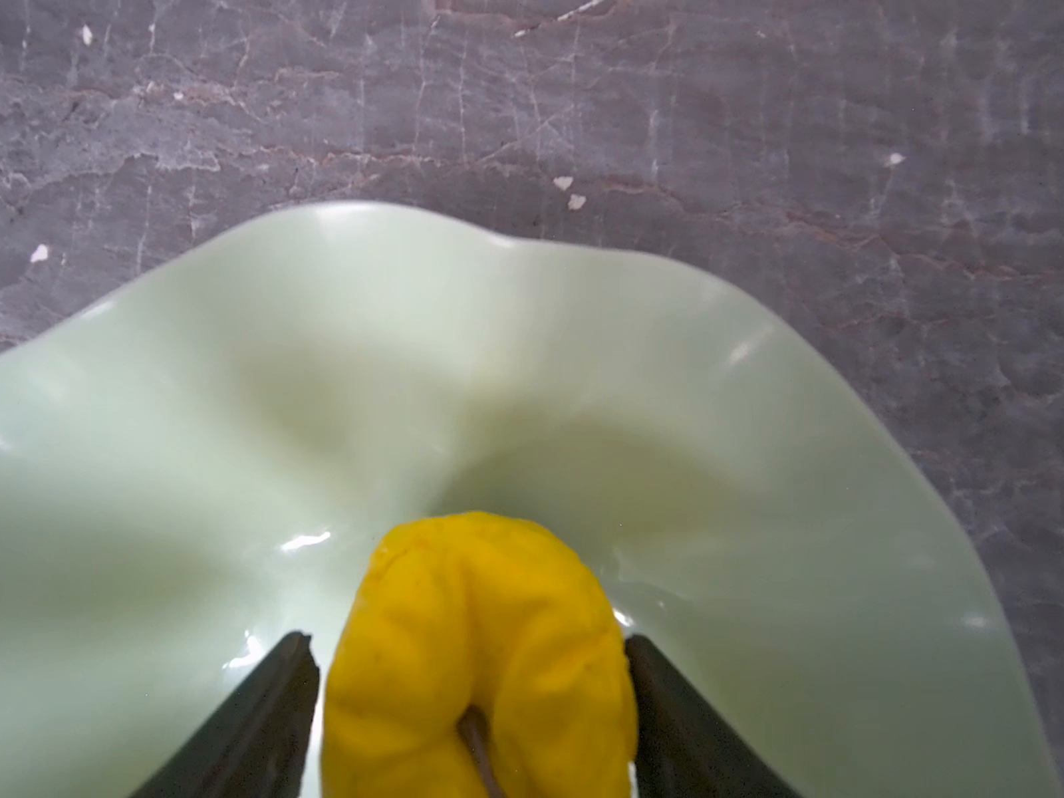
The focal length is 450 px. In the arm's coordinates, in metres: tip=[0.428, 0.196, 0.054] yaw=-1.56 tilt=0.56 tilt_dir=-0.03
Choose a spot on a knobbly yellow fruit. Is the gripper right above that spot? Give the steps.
Knobbly yellow fruit: at (479, 622)
Going straight down, the gripper lands at: (483, 654)
Error right in the image ≈ -0.001 m
Error up in the image ≈ 0.012 m
Image right, in the arm's axes = (cos(yaw), sin(yaw)) = (cos(-1.56), sin(-1.56)) = (0.011, -1.000)
Image up, in the arm's axes = (-sin(yaw), cos(yaw)) = (1.000, 0.011)
Move = error right × image right + error up × image up = -0.001 × (0.011, -1.000) + 0.012 × (1.000, 0.011) = (0.012, 0.001) m
Target = tip + move = (0.428, 0.196) + (0.012, 0.001) = (0.440, 0.197) m
Length of the move = √(0.012² + 0.001²) = 0.012 m
Lined up (within 0.02 m)? 0.012 < 0.02, so yes
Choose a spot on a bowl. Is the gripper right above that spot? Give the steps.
Bowl: at (138, 503)
Going straight down, the gripper lands at: (483, 654)
Error right in the image ≈ -0.079 m
Error up in the image ≈ 0.029 m
Image right, in the arm's axes = (cos(yaw), sin(yaw)) = (cos(-1.56), sin(-1.56)) = (0.011, -1.000)
Image up, in the arm's axes = (-sin(yaw), cos(yaw)) = (1.000, 0.011)
Move = error right × image right + error up × image up = -0.079 × (0.011, -1.000) + 0.029 × (1.000, 0.011) = (0.028, 0.079) m
Target = tip + move = (0.428, 0.196) + (0.028, 0.079) = (0.456, 0.275) m
Length of the move = √(0.028² + 0.079²) = 0.084 m
Lined up (within 0.02 m)? 0.084 ≥ 0.02, so no
